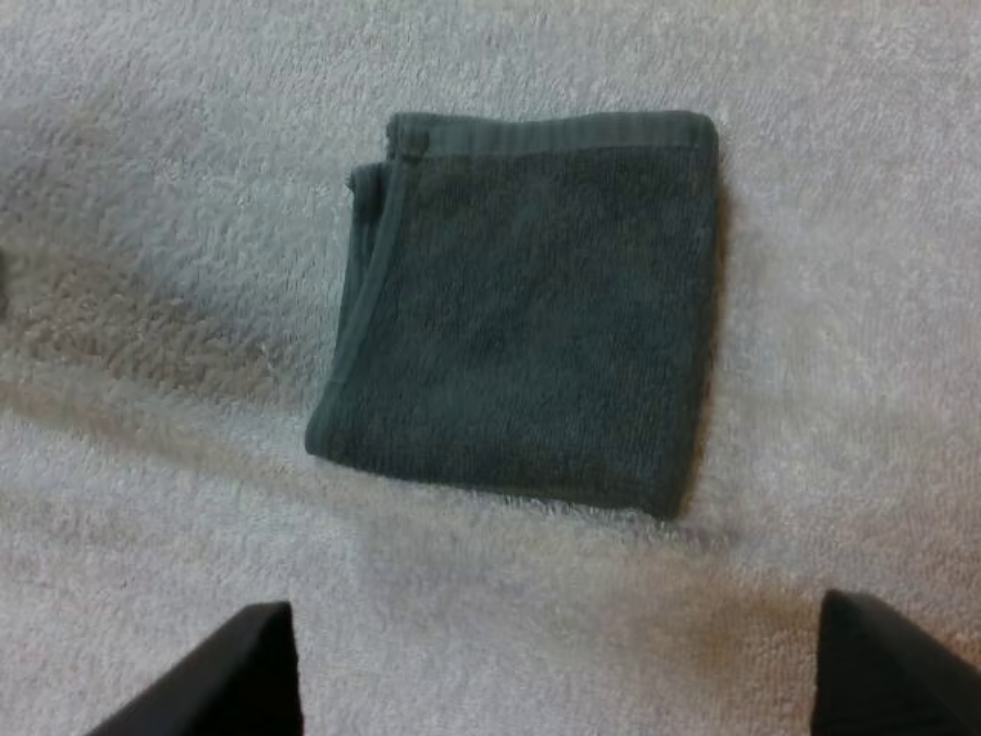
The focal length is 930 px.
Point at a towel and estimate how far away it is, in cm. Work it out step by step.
Pixel: (523, 351)
Opposite edges: (493, 490), (547, 121)
Apparent size = sqrt((547 - 493)^2 + (490 - 121)^2) = 373 px
Actual size ≈ 14.7 cm
Depth = focal length * actual size / apparent size = 930 * 14.7 / 373 = 36.7 cm
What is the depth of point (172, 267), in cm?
39.8
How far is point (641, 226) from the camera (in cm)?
35.9
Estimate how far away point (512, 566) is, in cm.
36.4
